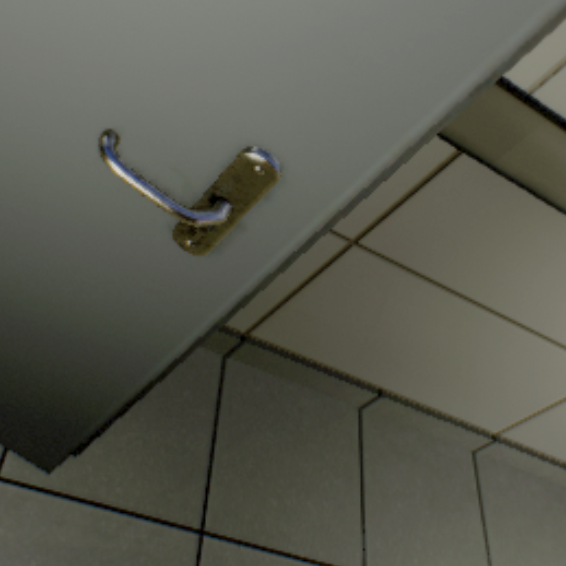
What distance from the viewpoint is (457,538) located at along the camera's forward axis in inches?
90.6

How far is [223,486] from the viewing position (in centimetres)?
192

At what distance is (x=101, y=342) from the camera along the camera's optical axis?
128 cm

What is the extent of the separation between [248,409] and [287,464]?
0.60 feet

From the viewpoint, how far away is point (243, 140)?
90cm

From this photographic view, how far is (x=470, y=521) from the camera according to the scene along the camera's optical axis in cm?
237

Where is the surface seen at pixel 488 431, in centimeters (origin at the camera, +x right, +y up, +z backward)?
(70, -48, -246)

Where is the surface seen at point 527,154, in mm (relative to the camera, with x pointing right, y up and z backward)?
(508, 271, -1395)

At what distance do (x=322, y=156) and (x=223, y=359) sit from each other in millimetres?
1298

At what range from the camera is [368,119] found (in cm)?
83

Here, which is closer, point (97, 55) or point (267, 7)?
point (267, 7)

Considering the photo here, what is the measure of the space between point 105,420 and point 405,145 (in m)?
0.89

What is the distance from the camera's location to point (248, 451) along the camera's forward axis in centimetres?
201

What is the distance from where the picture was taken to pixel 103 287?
1.18 m

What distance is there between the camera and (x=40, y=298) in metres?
1.25

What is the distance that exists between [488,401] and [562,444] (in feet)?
1.40

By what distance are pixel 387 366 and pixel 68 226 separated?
4.21 ft

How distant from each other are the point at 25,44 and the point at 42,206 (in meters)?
0.28

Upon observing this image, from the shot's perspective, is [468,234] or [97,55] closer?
[97,55]

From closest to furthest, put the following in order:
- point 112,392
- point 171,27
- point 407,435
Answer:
point 171,27
point 112,392
point 407,435

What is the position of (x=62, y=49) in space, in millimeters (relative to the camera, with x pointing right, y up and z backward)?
(-284, 306, -882)

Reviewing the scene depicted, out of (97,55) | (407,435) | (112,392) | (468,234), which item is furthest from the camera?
(407,435)

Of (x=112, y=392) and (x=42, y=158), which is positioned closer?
(x=42, y=158)
